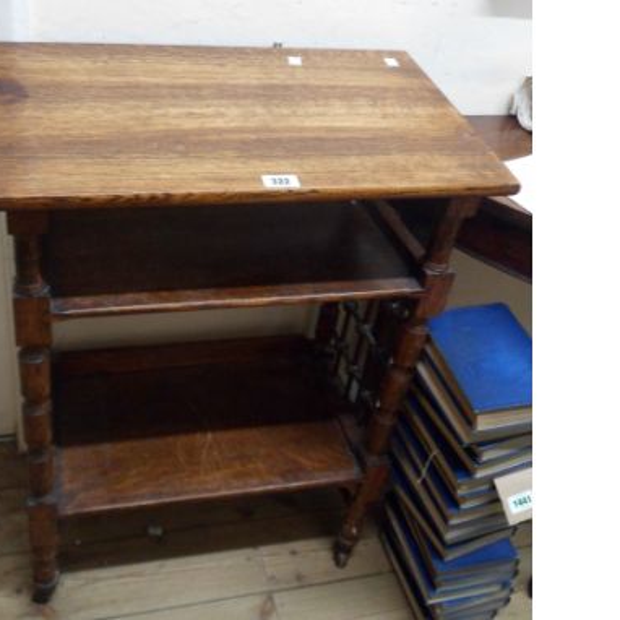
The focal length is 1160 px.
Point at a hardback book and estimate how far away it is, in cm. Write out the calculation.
Position in the image: (456, 568)
Opposite edges: (388, 525), (510, 580)
Span in pixels = √((510 − 388)² + (580 − 525)²) = 134 px
Actual span ≈ 21.5 cm
Distance from the camera = focal length × actual span / span in pixels = 1160 × 21.5 / 134 = 186.1 cm
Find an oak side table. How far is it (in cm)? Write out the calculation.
Position in the image: (218, 239)
Opposite edges: (38, 599), (330, 54)
Span in pixels = √((330 − 38)² + (599 − 54)²) = 618 px
Actual span ≈ 87.2 cm
Distance from the camera = focal length × actual span / span in pixels = 1160 × 87.2 / 618 = 163.7 cm
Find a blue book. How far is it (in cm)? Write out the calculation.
Position in the image: (482, 365)
Opposite edges: (456, 309), (513, 434)
Span in pixels = √((513 − 456)² + (434 − 309)²) = 137 px
Actual span ≈ 20.2 cm
Distance from the camera = focal length × actual span / span in pixels = 1160 × 20.2 / 137 = 171.0 cm
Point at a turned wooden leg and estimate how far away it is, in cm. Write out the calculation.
Position in the image: (34, 400)
Opposite edges: (25, 218), (47, 601)
Span in pixels = √((47 − 25)² + (601 − 218)²) = 384 px
Actual span ≈ 52.3 cm
Distance from the camera = focal length × actual span / span in pixels = 1160 × 52.3 / 384 = 158.0 cm
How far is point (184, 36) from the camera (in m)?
1.730
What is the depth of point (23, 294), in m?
1.475
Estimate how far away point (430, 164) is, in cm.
151.5
